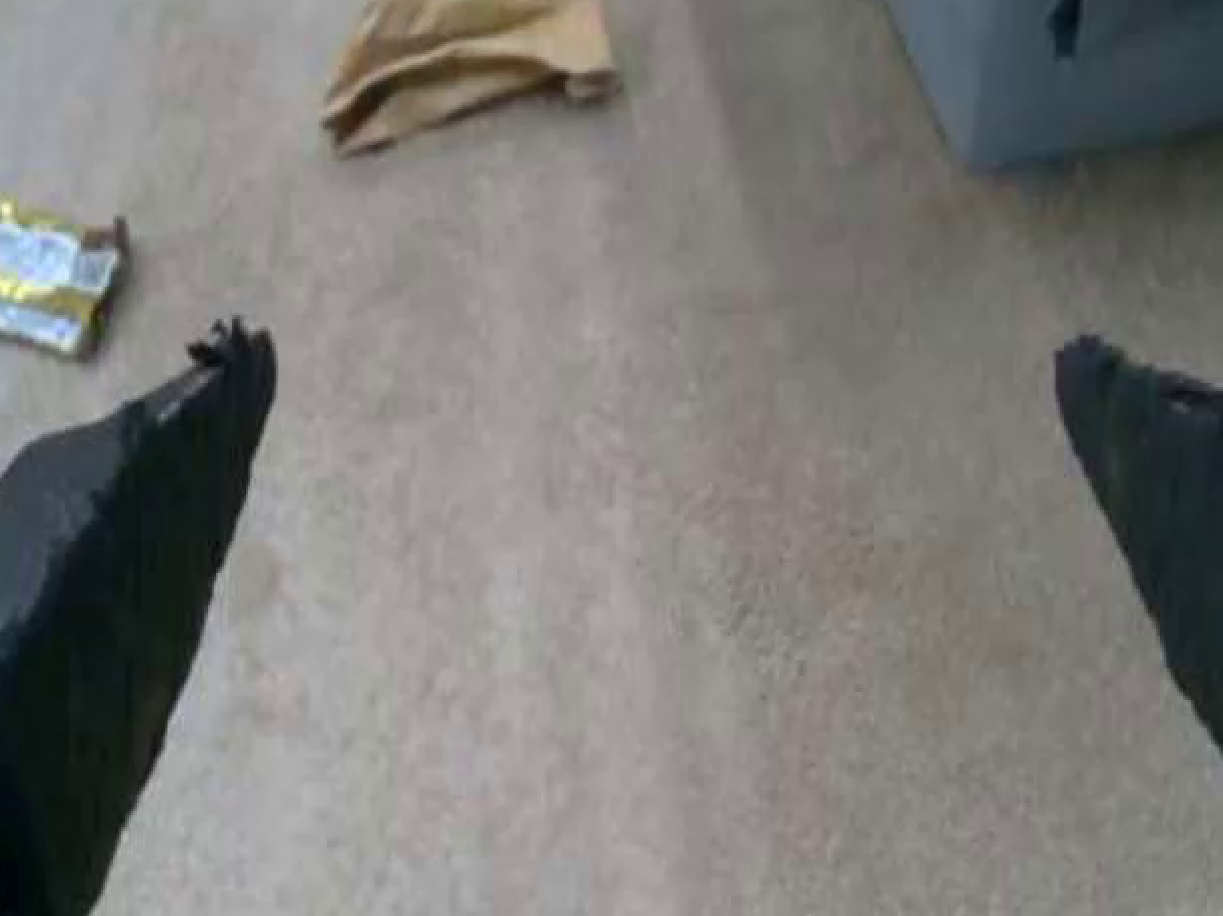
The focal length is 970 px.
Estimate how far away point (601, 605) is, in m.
0.43
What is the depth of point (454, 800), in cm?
39.5
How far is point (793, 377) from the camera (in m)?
0.48
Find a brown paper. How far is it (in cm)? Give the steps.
Position in the image: (441, 46)
Edges: (337, 70), (599, 7)
Apparent span = √((599 − 337)² + (70 − 7)²) = 269 px
Real span ≈ 16.2 cm
Depth = focal length × real span / apparent span = 970 × 16.2 / 269 = 58.4 cm
